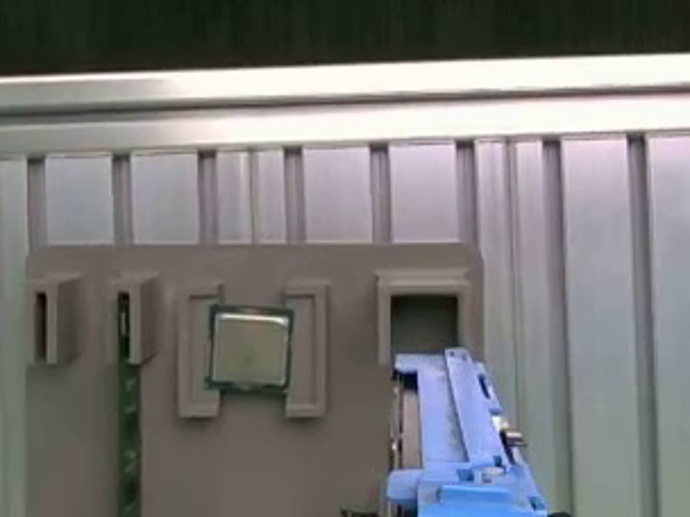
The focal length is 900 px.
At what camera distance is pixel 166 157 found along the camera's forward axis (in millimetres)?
417

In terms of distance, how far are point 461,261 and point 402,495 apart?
0.262m

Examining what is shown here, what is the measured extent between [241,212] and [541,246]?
139 millimetres

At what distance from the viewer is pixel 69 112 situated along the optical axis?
418 millimetres

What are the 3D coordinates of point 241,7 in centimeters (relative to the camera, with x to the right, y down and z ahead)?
(-14.2, -34.6, 122.3)

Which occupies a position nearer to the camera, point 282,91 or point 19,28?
point 282,91

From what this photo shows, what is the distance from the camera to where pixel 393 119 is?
0.410 metres

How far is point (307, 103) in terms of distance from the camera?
411 millimetres

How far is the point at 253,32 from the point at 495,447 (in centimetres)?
112.0

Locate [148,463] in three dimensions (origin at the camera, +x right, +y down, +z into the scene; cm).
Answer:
(-8.7, 9.1, 41.8)

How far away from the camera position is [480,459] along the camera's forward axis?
0.165 m

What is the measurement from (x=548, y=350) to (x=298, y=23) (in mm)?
900

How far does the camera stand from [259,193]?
41.6 centimetres

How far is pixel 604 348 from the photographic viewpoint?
1.353ft

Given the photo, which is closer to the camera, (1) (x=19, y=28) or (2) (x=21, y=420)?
(2) (x=21, y=420)

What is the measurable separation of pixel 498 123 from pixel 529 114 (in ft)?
0.051

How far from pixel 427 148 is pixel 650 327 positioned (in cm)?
13.2

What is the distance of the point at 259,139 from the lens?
41.3 cm

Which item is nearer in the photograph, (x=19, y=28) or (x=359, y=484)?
(x=359, y=484)

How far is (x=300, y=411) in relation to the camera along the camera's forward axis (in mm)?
403

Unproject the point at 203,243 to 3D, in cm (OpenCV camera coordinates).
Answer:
(-6.4, -0.7, 41.6)
